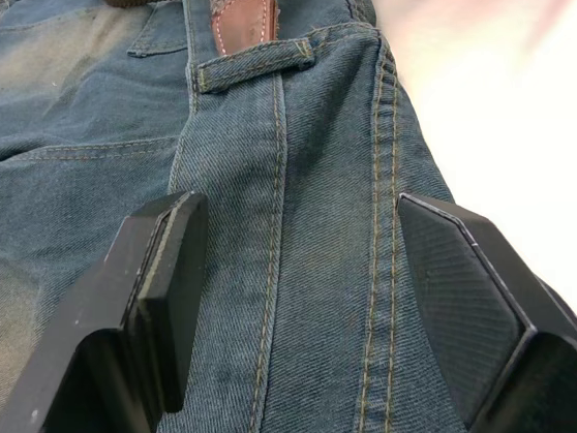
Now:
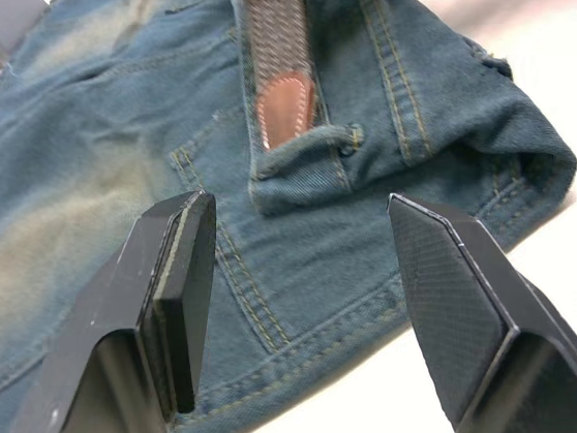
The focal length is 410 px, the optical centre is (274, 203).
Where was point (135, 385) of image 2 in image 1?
on the gripper
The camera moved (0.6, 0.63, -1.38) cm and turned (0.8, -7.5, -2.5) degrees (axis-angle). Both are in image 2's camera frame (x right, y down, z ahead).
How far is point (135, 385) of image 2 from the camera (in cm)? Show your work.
Match in image 1: it moves with the camera, so can't triangulate
Depth by eye ≈ 6.2 cm
